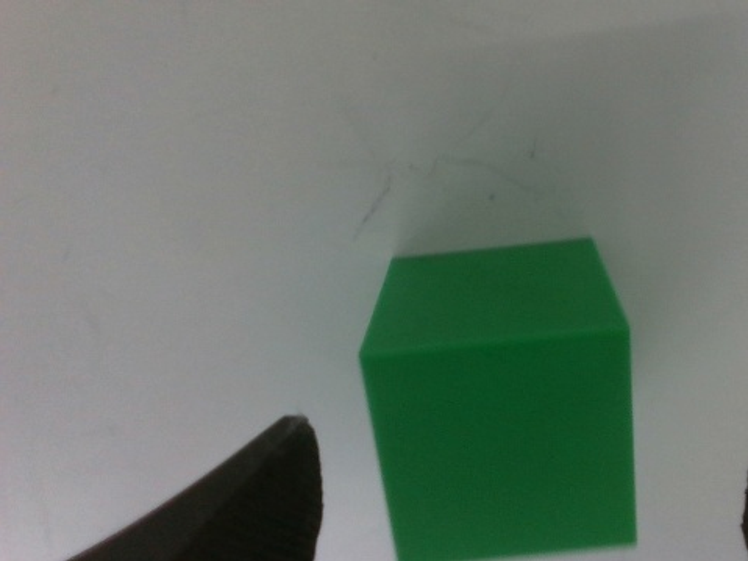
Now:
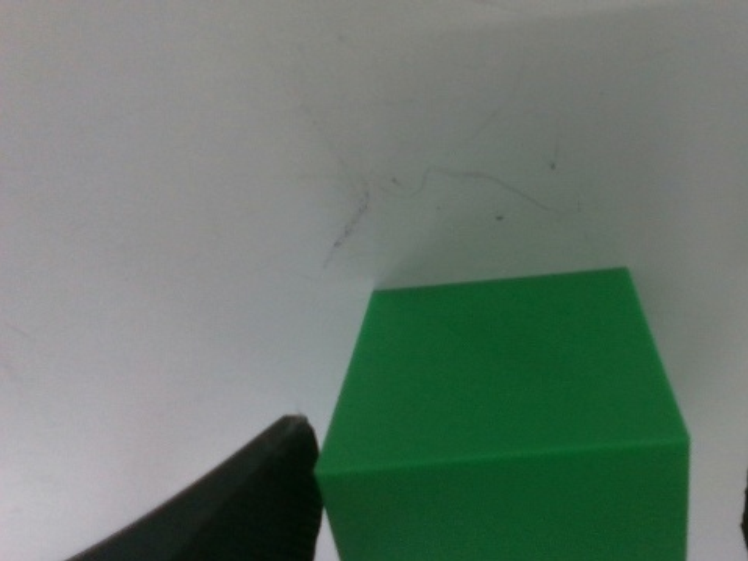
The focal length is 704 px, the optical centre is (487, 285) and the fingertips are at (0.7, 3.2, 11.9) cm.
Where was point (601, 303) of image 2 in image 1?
[570, 258]
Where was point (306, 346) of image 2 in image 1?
[338, 307]
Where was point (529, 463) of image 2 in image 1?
[510, 350]
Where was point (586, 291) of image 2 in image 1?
[558, 252]
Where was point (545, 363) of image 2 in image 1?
[524, 293]
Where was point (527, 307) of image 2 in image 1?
[512, 262]
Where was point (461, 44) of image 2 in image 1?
[463, 61]
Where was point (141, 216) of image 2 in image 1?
[211, 197]
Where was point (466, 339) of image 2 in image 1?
[465, 283]
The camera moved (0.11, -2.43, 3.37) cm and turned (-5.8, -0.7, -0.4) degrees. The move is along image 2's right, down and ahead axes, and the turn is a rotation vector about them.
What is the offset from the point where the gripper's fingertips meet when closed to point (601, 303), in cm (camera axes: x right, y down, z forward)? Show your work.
In image 1: (570, 258)
Lens distortion: small
Corrected for the turn = (570, 258) rotated by (5.8, 0.7, 0.4) degrees = (580, 187)
Parallax in y = 187 - 303 = -116 px
Pixels from centre = 187 - 285 = -98 px
Depth = (focal length × move down - pixels from centre × move ahead) / parallax = (704 × (-2.43) - (-98) × 3.37) / (-116) = (-1710.72 - (-330.26)) / (-116) = -1380.46 / (-116) = 11.9 cm
Right of the camera = (x - centre x) × depth / focal length = (601 - 487) × 11.9 / 704 = 1.9 cm
Down from the camera = (y - centre y) × depth / focal length = (303 - 285) × 11.9 / 704 = 0.3 cm
From the fingertips = (right, down, depth) - fingertips = (1.9, 0.3, 11.9) - (0.7, 3.2, 11.9) = (1.2, -2.9, 0.0) cm
Between the fingers? no
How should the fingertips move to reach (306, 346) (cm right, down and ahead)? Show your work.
In image 1: (338, 307)
Lens distortion: small
Corrected for the turn = (338, 307) rotated by (5.8, 0.7, 0.4) degrees = (347, 235)
Parallax in y = 235 - 346 = -111 px
Pixels from centre = 235 - 285 = -50 px
Depth = (focal length × move down - pixels from centre × move ahead) / parallax = (704 × (-2.43) - (-50) × 3.37) / (-111) = (-1710.72 - (-168.5)) / (-111) = -1542.22 / (-111) = 13.9 cm
Right of the camera = (x - centre x) × depth / focal length = (306 - 487) × 13.9 / 704 = -3.6 cm
Down from the camera = (y - centre y) × depth / focal length = (346 - 285) × 13.9 / 704 = 1.2 cm
From the fingertips = (right, down, depth) - fingertips = (-3.6, 1.2, 13.9) - (0.7, 3.2, 11.9) = (-4.3, -2.0, 2.0) cm
Between the fingers? no
